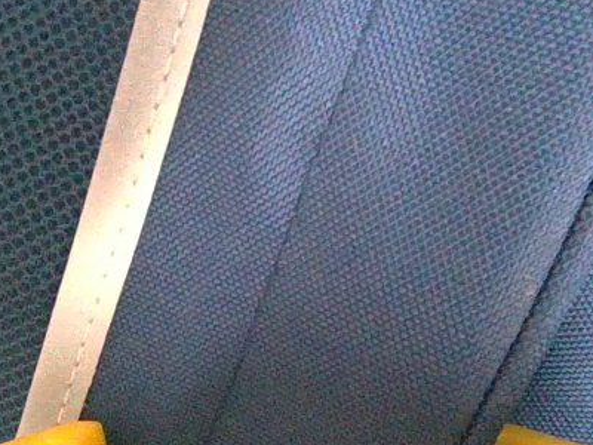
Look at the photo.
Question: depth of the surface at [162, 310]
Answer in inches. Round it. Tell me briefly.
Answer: 3in.

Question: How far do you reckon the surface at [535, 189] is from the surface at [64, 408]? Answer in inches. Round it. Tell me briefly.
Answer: 3in

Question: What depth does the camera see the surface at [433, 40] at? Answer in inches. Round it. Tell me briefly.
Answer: 3in from the camera.

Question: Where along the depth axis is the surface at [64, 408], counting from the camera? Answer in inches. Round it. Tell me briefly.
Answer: That's 4in.

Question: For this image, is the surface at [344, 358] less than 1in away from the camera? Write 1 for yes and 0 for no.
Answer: 0

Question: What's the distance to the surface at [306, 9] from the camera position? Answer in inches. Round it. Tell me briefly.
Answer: It's about 3in away.

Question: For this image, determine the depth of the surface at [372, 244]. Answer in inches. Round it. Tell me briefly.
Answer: Around 3in.

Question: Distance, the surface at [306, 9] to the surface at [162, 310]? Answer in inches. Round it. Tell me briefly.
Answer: It's about 2in.

